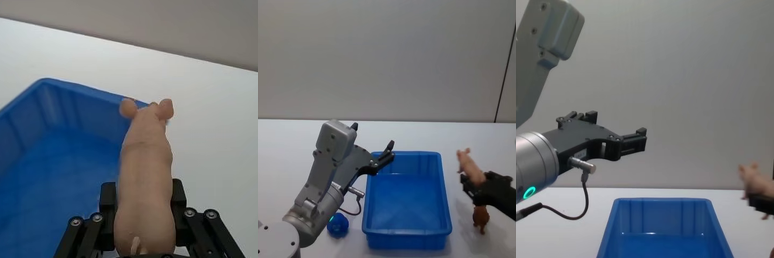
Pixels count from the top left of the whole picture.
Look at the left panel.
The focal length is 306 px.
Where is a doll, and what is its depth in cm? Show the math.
Position in the image: (146, 159)
Endpoints: (119, 176), (171, 176)
Apparent span = 171 - 119 = 52 px
Actual span: about 2.7 cm
Distance from the camera = focal length * actual span / apparent span = 306 * 2.7 / 52 = 15.9 cm
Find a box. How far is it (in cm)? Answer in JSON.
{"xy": [53, 94], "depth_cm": 39.3}
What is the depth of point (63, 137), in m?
0.405
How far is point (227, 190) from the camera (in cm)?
33.3
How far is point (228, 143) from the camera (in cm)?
38.5
